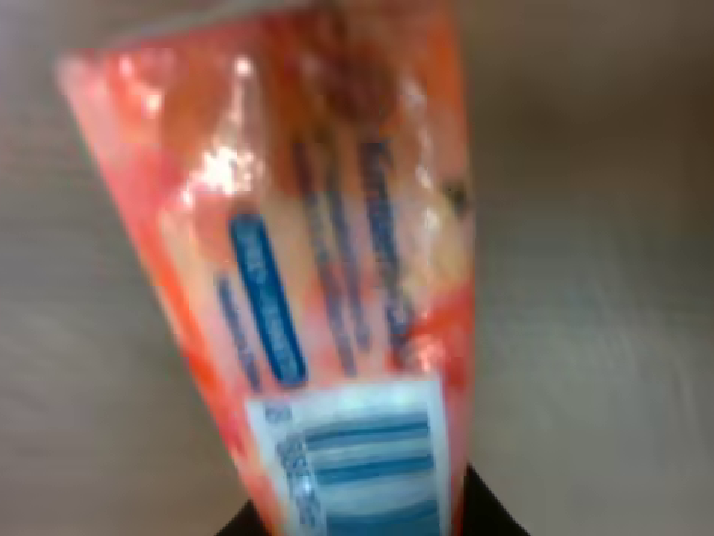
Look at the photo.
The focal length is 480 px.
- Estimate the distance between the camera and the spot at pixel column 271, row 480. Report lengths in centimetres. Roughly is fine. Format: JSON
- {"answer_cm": 6}
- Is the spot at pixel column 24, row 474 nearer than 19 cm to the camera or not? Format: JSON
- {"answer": true}
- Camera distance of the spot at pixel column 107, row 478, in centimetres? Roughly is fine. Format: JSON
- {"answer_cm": 11}
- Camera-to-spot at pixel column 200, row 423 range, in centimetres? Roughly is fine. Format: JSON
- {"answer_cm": 11}
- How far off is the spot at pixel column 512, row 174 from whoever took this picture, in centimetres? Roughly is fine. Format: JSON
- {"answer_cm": 9}
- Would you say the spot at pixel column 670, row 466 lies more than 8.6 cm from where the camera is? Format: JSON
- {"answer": true}
